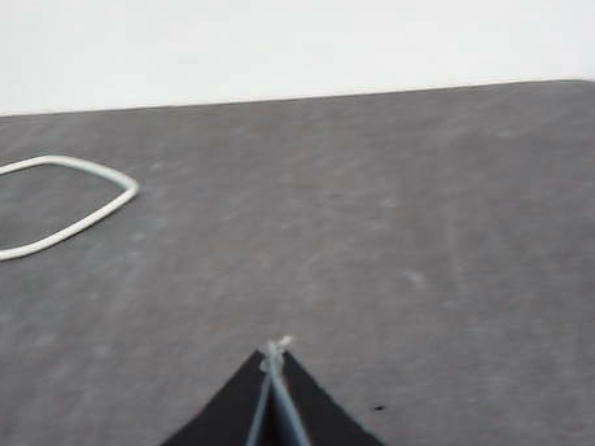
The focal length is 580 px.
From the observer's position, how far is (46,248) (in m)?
0.453

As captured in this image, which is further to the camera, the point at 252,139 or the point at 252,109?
the point at 252,109

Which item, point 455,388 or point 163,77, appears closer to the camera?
point 455,388

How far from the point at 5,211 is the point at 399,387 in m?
0.382

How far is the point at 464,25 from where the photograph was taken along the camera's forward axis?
0.719 meters

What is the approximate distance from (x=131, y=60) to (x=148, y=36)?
3.6cm

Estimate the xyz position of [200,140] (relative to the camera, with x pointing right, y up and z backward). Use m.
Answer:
(-0.107, 0.090, -0.643)

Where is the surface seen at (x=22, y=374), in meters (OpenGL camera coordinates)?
(-0.157, -0.087, -0.329)

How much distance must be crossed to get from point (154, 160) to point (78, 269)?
0.202 meters

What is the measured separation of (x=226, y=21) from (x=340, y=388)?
523 mm

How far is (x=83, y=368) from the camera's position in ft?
1.085

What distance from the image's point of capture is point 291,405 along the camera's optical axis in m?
0.100

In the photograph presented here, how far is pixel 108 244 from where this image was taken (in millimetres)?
454

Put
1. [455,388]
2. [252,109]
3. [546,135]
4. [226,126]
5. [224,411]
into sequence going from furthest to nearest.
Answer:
[252,109]
[226,126]
[546,135]
[455,388]
[224,411]

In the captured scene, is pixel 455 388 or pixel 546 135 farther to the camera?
pixel 546 135

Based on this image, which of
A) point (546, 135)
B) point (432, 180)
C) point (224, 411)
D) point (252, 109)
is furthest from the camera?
point (252, 109)

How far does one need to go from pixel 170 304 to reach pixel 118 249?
3.55 inches

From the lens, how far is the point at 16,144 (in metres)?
0.655

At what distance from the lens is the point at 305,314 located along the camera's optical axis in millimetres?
368

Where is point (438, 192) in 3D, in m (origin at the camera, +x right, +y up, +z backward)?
(0.121, 0.026, -0.507)

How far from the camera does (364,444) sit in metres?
0.088

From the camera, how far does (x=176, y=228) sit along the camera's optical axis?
0.471m

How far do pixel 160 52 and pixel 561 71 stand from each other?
1.634 ft
